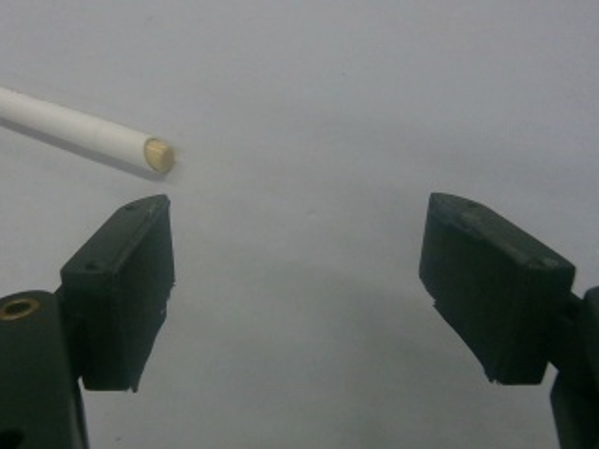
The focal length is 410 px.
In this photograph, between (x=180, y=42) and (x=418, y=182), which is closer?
(x=418, y=182)

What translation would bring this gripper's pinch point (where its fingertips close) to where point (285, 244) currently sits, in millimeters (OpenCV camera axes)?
(-5, 0, 27)

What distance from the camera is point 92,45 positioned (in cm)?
18.4

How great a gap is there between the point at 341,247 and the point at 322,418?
53 mm

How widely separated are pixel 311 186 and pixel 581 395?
10.0cm

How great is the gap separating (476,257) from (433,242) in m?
0.014

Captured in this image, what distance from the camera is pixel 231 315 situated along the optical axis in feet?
0.424

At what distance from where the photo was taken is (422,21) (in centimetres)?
18.6

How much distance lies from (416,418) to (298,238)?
6.4 centimetres

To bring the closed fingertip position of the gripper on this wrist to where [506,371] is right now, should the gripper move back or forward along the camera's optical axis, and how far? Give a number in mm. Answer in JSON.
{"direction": "back", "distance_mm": 34}

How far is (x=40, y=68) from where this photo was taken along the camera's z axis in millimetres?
178

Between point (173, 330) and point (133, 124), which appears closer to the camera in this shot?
point (173, 330)

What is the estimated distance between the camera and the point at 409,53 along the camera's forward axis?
0.178 meters

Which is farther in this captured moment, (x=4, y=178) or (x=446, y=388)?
(x=4, y=178)

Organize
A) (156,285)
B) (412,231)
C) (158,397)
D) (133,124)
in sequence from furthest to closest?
1. (133,124)
2. (412,231)
3. (158,397)
4. (156,285)

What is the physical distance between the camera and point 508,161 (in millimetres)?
154

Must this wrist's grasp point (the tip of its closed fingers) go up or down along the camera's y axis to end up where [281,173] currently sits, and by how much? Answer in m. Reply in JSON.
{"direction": "up", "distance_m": 0.026}

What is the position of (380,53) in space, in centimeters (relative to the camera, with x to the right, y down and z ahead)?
(3.5, -7.4, 17.8)

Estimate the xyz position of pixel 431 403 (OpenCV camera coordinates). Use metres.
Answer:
(0.037, 0.051, 0.119)

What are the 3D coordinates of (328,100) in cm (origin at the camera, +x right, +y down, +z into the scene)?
(1.2, -5.1, 16.7)

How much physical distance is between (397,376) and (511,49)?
0.144 m

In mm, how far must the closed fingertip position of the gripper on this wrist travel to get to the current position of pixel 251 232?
34

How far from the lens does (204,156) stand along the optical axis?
0.156m

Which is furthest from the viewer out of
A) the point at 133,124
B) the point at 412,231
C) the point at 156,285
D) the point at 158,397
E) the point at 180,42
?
the point at 180,42

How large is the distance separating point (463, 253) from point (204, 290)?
81mm

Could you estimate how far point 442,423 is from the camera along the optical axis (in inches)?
4.58

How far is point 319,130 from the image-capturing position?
16.1 cm
